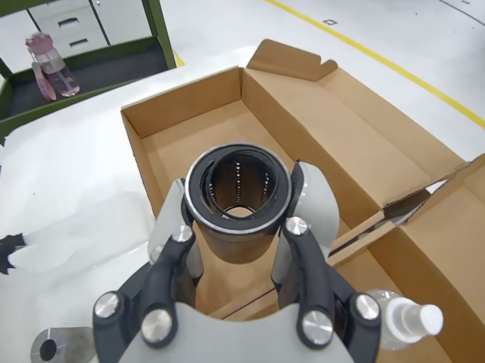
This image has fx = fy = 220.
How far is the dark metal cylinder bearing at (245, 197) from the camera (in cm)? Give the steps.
Real size: about 5.1 cm
Edge pixels: (198, 223), (289, 174)
Apparent size = sqrt((289 - 198)^2 + (223 - 174)^2) = 103 px
Depth = focal length * real size / apparent size = 220 * 5.1 / 103 = 10.9 cm
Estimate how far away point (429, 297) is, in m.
0.200
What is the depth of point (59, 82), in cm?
74.9
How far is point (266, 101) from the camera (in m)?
0.339
